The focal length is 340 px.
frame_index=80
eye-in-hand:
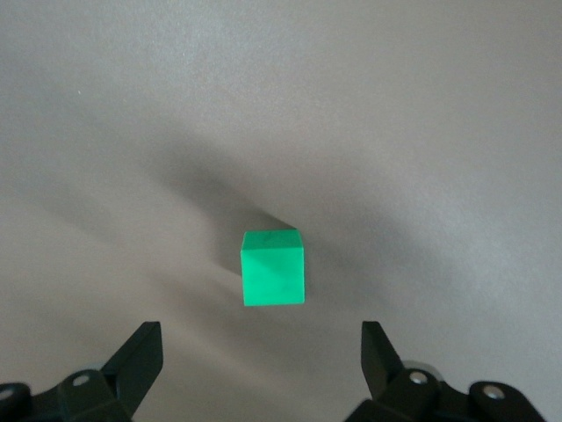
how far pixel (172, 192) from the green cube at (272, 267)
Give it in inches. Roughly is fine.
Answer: around 3 in
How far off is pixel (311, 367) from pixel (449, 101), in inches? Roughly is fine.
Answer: around 8 in
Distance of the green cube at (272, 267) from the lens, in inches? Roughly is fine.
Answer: around 7 in
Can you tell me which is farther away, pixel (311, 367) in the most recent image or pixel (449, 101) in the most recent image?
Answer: pixel (311, 367) in the most recent image
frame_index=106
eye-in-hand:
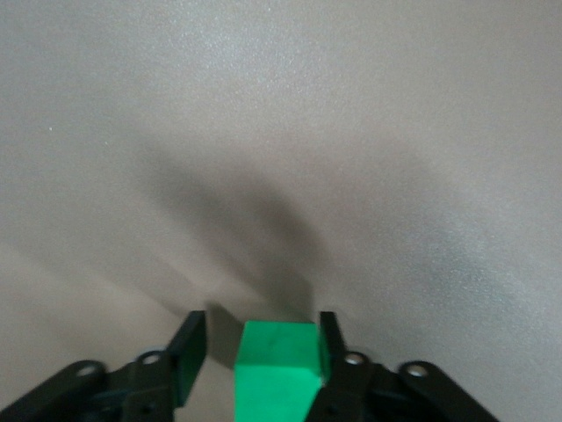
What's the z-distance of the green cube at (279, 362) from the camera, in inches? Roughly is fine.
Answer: around 5 in
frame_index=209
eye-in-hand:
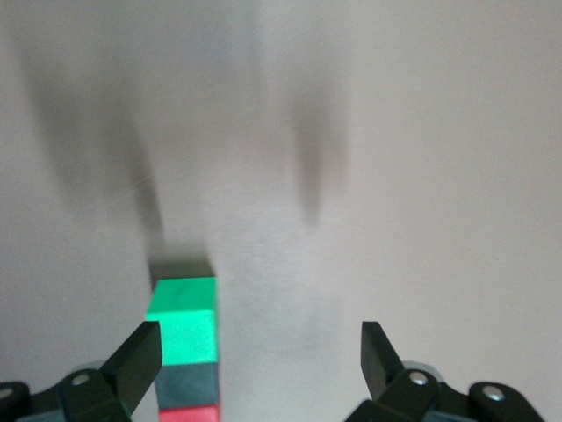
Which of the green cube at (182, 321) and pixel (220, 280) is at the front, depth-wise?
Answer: the green cube at (182, 321)
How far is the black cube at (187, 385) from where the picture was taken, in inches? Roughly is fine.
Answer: around 7 in
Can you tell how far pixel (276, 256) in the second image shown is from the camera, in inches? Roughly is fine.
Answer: around 6 in
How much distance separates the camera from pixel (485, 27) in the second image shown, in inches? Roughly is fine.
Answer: around 5 in
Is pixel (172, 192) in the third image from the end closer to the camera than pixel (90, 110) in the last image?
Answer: no
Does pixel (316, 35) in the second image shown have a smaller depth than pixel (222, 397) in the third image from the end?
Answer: yes
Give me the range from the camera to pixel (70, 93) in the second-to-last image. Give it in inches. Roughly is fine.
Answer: around 6 in
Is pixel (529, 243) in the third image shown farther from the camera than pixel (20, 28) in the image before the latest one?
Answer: yes
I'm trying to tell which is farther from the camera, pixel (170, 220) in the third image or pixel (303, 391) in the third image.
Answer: pixel (303, 391) in the third image
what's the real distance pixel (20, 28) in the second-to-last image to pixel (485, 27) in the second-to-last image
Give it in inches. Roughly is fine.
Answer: around 7 in
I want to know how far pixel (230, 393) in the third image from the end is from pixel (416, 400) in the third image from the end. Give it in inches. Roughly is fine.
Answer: around 7 in
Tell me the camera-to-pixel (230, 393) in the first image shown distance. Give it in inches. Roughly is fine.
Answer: around 10 in
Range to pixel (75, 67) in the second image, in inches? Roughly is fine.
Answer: around 6 in
